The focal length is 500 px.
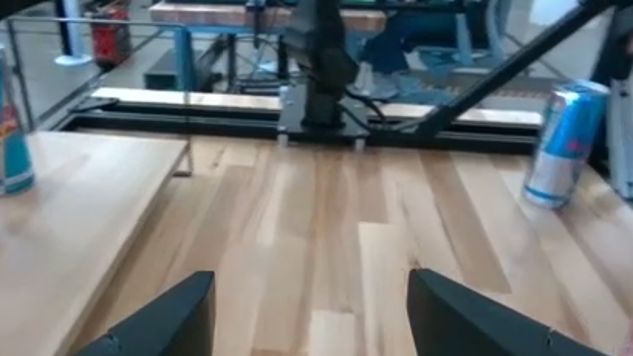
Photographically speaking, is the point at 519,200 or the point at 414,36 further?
the point at 414,36

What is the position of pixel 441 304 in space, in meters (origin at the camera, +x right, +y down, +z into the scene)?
(0.022, 0.022, 0.090)

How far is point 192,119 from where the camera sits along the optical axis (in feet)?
2.402

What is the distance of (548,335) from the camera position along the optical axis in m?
0.076

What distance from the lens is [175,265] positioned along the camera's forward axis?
45.4 cm

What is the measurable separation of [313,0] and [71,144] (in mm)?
339

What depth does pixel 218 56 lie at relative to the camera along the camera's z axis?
118.14 inches

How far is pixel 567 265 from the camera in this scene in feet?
1.633

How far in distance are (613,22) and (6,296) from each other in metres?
0.715

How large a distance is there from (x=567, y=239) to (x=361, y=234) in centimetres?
21.5

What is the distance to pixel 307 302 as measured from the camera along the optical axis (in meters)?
0.423

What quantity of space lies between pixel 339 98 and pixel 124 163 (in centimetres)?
31.5

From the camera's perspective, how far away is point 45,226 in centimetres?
41.8

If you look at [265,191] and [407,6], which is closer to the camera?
[265,191]

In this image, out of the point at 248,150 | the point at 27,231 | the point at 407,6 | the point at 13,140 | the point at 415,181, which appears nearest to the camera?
the point at 27,231

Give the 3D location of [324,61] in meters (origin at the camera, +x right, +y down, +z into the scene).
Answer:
(0.008, -0.150, 0.659)

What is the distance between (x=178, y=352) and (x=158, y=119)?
27.10 inches

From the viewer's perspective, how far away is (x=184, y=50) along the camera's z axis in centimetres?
167.2

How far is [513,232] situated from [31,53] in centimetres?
430.3

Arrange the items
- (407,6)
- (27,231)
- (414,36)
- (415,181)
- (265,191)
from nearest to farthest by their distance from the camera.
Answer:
(27,231), (265,191), (415,181), (407,6), (414,36)

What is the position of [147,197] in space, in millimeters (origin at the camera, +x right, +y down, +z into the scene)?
(-165, 19, 476)

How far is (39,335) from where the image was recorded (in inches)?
12.07

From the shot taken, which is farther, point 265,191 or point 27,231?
point 265,191
